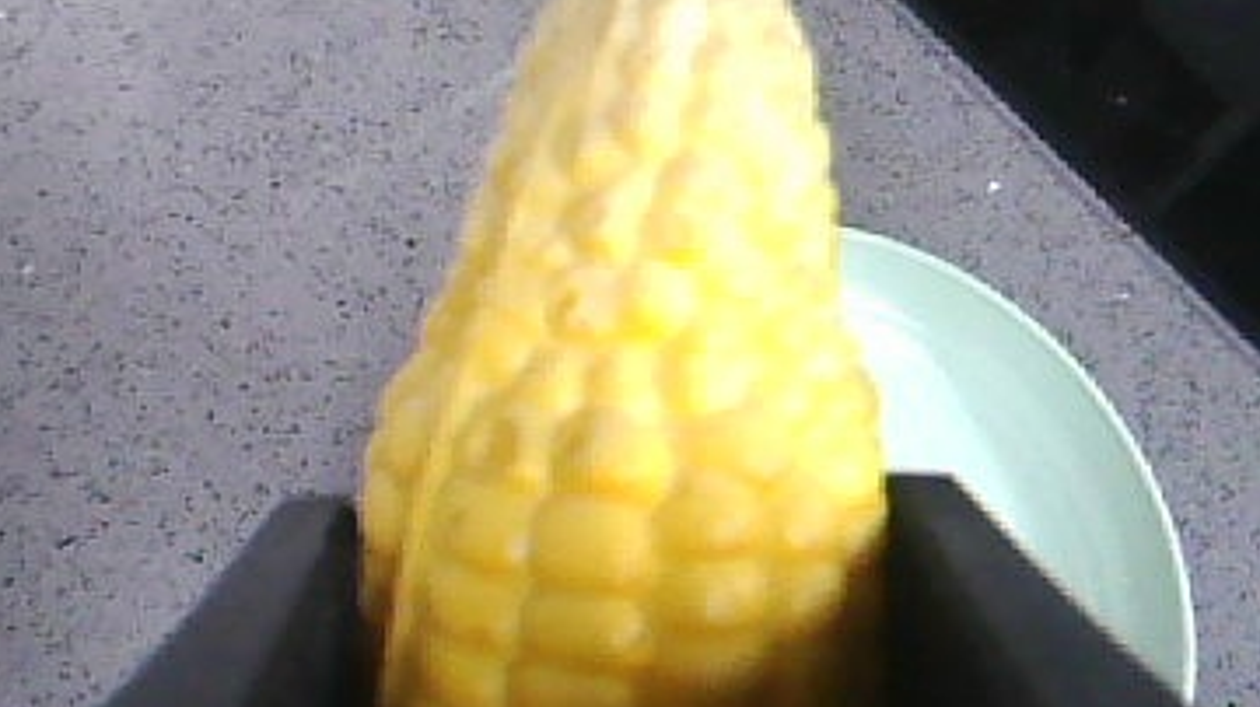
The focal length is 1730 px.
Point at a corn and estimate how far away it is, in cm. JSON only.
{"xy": [624, 470], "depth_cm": 9.9}
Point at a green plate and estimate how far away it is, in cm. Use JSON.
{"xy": [988, 407], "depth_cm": 48.3}
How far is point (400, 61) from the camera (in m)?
0.514
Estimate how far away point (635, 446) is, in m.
0.099
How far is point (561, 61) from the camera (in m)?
0.110
